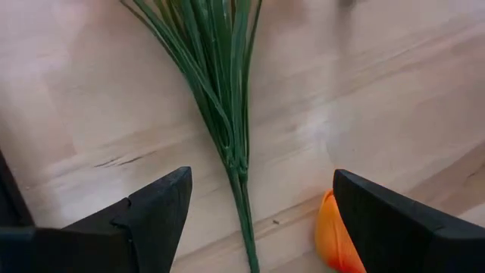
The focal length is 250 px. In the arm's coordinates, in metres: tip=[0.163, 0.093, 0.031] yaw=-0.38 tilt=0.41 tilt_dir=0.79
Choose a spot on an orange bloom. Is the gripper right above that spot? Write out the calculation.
Orange bloom: at (336, 249)
Spot straight below the gripper: (251, 172)
Error right in the image ≈ 0.043 m
Error up in the image ≈ -0.041 m
Image right, in the arm's axes = (cos(yaw), sin(yaw)) = (cos(-0.38), sin(-0.38)) = (0.929, -0.371)
Image up, in the arm's axes = (-sin(yaw), cos(yaw)) = (0.371, 0.929)
Move = error right × image right + error up × image up = 0.043 × (0.929, -0.371) + (-0.041) × (0.371, 0.929) = (0.025, -0.054) m
New position = tip + move = (0.163, 0.093) + (0.025, -0.054) = (0.188, 0.039) m
Length of the move = √(0.025² + (-0.054)²) = 0.060 m
Lined up (within 0.02 m)? 0.060 ≥ 0.02, so no
